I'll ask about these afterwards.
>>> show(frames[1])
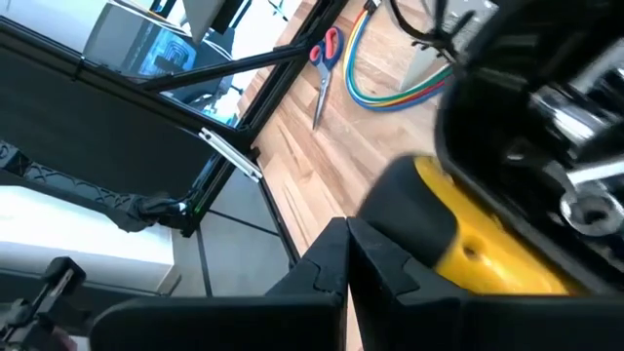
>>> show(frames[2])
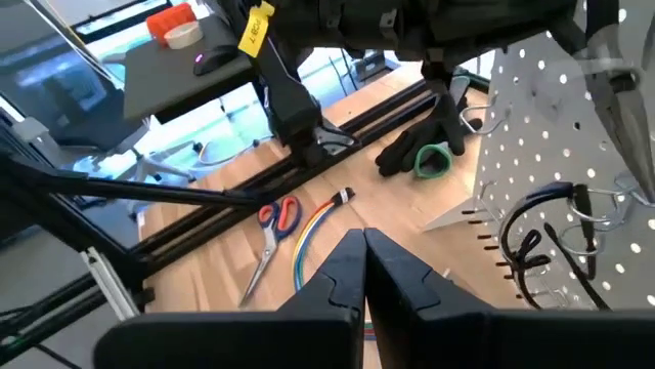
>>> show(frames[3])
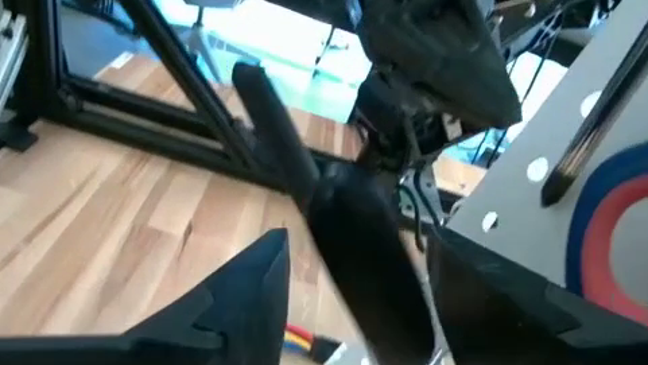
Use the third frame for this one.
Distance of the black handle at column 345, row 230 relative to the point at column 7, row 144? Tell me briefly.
Best guess: 0.42 m.
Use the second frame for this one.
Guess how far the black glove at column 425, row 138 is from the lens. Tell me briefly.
About 0.54 m.
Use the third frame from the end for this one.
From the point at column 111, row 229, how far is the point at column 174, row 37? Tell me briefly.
1.54 m
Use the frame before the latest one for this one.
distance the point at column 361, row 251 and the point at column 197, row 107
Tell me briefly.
About 0.83 m, straight-line.
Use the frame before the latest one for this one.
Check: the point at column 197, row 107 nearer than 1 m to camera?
Yep.
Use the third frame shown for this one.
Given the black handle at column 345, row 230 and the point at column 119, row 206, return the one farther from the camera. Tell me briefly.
the point at column 119, row 206
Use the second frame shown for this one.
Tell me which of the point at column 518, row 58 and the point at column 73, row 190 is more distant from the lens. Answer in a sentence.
I think the point at column 73, row 190.
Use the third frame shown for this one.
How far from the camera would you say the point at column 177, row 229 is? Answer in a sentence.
The depth is 0.39 m.
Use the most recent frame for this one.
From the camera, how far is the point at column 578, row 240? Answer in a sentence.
I'd estimate 0.12 m.
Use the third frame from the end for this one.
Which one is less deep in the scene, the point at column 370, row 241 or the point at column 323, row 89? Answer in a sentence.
That would be the point at column 370, row 241.
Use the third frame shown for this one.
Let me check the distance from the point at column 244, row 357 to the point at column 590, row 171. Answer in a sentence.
My estimate is 0.11 m.
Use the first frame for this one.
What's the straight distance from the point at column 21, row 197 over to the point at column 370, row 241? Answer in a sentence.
My estimate is 2.92 m.
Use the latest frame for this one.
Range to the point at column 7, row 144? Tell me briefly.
0.39 m.
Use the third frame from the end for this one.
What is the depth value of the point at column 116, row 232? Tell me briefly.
2.45 m from the camera.
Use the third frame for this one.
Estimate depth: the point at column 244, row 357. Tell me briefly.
Close to 0.07 m.
